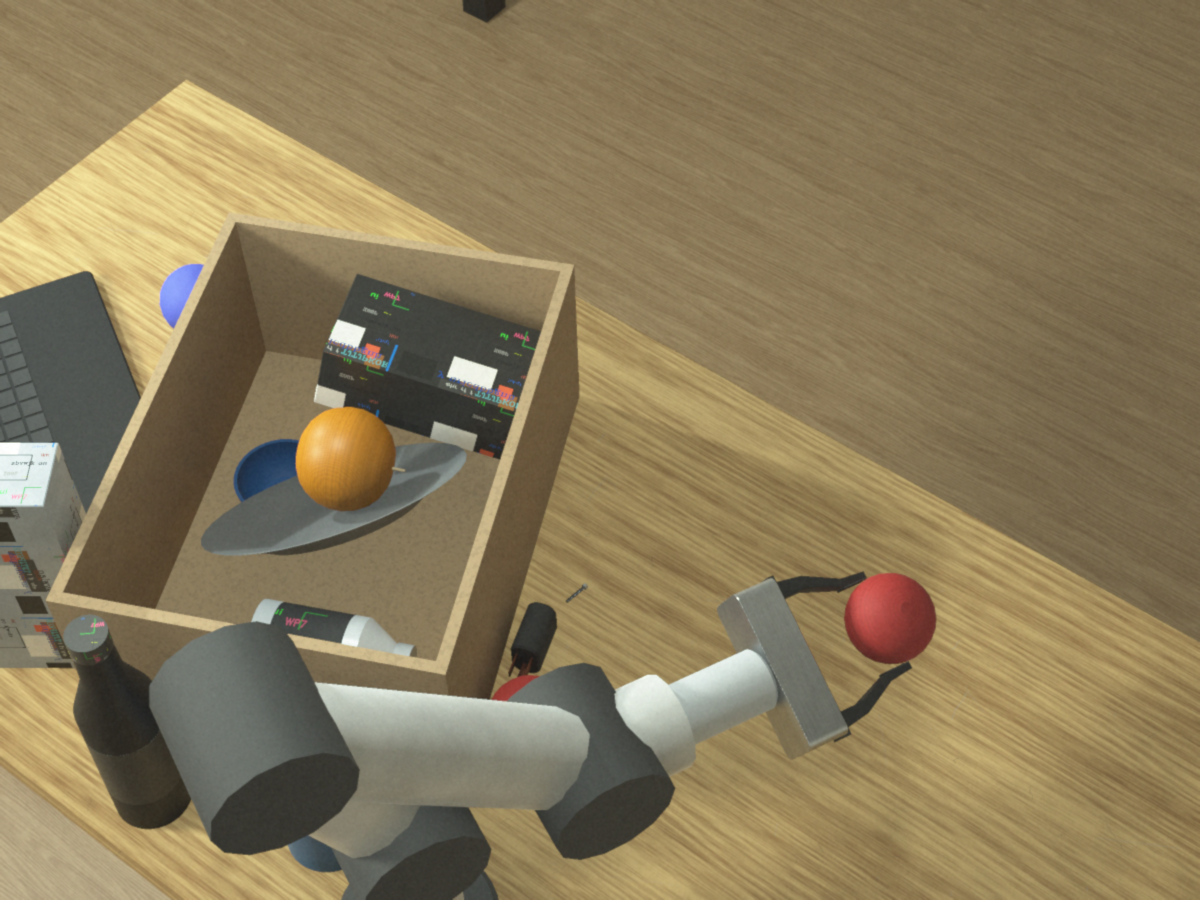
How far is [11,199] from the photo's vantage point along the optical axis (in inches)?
125.51

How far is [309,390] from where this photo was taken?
1.738 metres

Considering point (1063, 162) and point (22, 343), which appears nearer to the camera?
point (22, 343)

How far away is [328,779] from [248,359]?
0.701m

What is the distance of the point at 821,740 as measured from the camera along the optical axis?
4.446 feet

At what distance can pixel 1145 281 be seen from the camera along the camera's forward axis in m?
3.032

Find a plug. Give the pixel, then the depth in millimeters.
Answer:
(533,639), 1532 millimeters

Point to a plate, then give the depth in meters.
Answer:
(320,526), 1.533 meters

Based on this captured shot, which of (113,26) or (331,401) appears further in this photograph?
(113,26)

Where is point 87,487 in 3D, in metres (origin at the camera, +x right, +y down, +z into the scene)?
(-0.439, 0.032, 1.665)

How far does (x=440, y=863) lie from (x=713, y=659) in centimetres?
38.9

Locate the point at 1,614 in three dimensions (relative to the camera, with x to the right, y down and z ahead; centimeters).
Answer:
(-46.4, 12.7, 150.5)

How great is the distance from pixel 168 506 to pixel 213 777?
1.828ft

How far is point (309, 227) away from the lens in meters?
1.629

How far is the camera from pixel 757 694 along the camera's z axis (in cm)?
135.5

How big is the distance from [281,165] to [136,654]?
0.647 meters

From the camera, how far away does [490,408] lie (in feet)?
5.106

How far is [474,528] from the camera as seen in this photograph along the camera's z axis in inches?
64.64

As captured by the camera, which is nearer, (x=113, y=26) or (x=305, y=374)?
(x=305, y=374)
